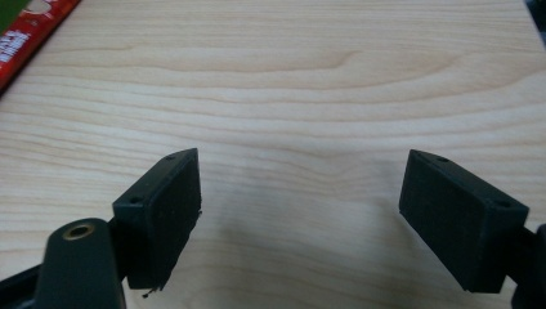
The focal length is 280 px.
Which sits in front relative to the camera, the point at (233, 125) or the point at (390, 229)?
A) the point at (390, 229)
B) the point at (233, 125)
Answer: A
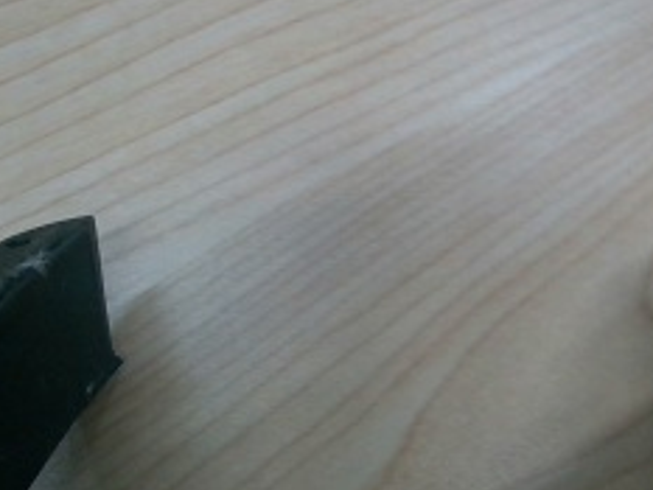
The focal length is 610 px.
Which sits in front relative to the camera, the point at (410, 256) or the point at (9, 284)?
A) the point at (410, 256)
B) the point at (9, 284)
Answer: B
